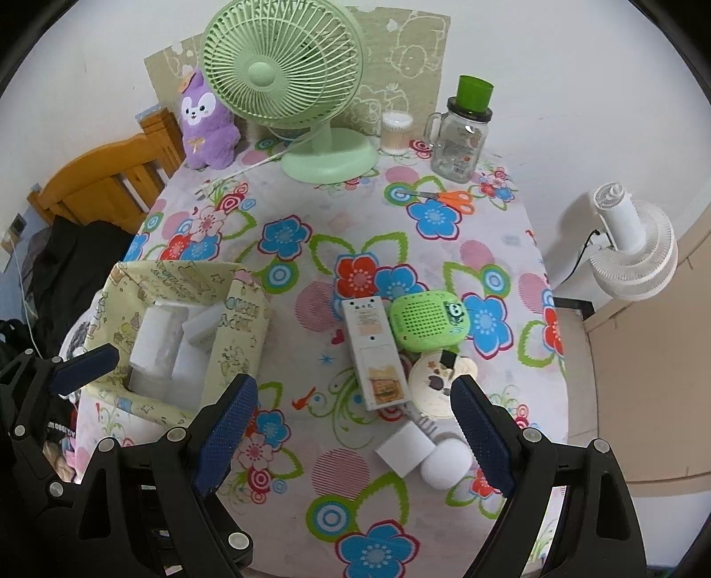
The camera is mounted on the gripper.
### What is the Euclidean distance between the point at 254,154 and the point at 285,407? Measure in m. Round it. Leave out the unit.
0.48

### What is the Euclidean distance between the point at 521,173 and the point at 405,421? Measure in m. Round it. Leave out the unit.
0.61

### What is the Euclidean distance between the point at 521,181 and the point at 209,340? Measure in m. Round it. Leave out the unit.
0.72

